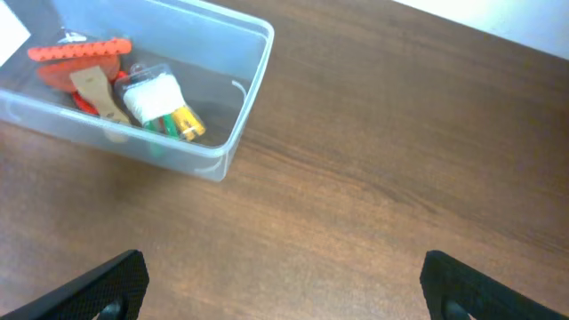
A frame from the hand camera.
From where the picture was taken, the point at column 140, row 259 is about 0.091 m away.
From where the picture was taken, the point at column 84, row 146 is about 0.343 m away.
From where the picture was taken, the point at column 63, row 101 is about 0.363 m away.
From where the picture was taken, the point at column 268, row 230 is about 0.333 m away.
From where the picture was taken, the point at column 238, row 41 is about 0.362 m away.
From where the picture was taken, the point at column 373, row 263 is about 0.336 m away.
